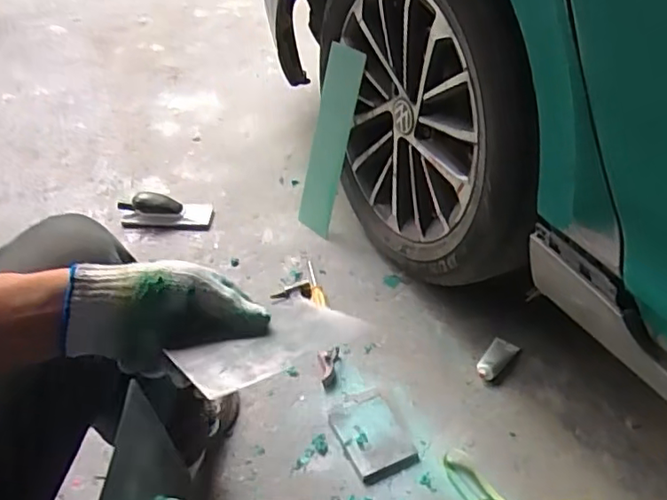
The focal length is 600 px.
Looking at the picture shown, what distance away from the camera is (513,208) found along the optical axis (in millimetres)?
852

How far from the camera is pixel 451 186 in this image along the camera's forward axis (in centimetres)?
97.7

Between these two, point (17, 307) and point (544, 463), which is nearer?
point (17, 307)

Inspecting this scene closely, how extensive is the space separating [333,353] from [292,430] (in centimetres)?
15.8

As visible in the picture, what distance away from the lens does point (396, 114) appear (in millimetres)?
1064

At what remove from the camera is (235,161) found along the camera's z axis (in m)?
1.551

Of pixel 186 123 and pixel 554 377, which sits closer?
pixel 554 377

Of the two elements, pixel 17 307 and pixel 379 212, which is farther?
pixel 379 212

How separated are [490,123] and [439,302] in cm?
41.4

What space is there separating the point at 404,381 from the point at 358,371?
81mm

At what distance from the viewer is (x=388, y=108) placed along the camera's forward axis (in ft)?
3.561

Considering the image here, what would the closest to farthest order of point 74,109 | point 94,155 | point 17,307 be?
point 17,307 → point 94,155 → point 74,109

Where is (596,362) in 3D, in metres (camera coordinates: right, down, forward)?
(0.443, 0.189, 1.009)

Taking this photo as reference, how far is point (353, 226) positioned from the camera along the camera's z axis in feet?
4.231

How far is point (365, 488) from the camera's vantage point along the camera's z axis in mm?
868

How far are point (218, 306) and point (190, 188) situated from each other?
1041 mm

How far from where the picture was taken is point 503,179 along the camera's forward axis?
33.16 inches

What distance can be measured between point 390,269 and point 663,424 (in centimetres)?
53.6

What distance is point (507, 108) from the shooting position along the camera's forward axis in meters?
0.792

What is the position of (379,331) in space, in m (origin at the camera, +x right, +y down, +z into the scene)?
(0.085, 0.150, 1.110)

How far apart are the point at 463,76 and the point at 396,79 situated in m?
0.201

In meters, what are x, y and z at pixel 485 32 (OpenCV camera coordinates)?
(0.195, -0.278, 0.767)

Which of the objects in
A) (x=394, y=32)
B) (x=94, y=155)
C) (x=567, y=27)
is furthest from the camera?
(x=94, y=155)
